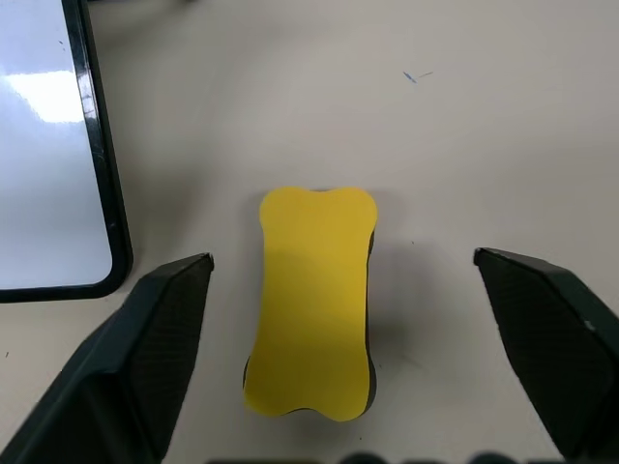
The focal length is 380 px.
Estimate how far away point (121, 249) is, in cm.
12.1
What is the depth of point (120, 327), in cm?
6.4
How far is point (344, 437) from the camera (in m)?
0.11
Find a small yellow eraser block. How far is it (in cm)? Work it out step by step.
Pixel: (310, 362)
Opposite edges: (309, 407), (312, 190)
Span in the image = √((312 − 309)² + (407 − 190)²) = 217 px
Physical span ≈ 6.5 cm
Depth = focal length × physical span / span in the image = 380 × 6.5 / 217 = 11.4 cm
